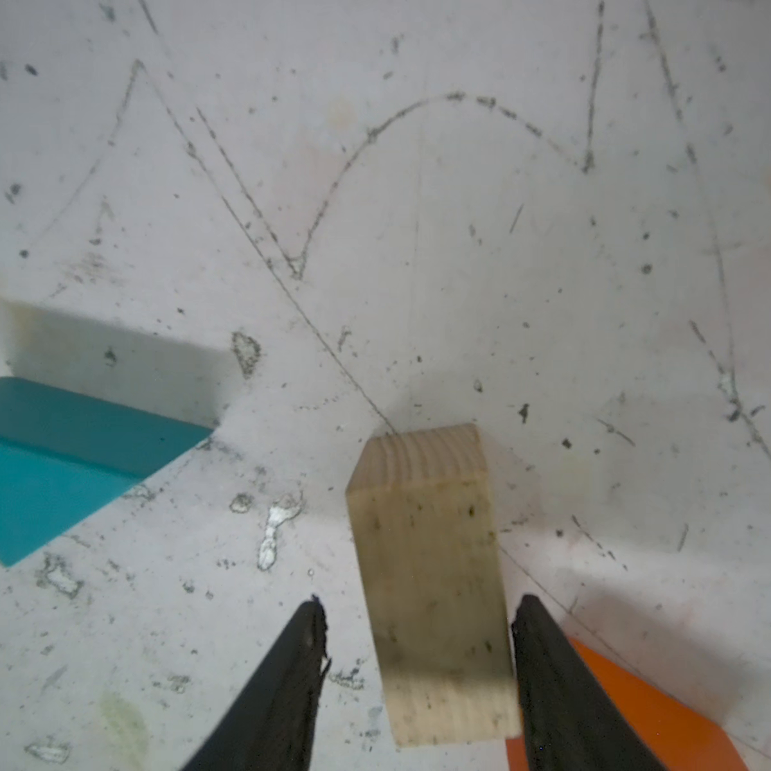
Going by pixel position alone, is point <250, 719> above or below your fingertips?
below
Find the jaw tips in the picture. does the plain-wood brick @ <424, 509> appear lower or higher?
higher
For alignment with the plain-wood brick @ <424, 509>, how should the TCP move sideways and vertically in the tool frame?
right 0.001 metres, then up 0.032 metres
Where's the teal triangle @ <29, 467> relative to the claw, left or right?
left
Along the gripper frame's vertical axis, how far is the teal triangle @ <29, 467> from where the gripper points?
up 0.034 metres
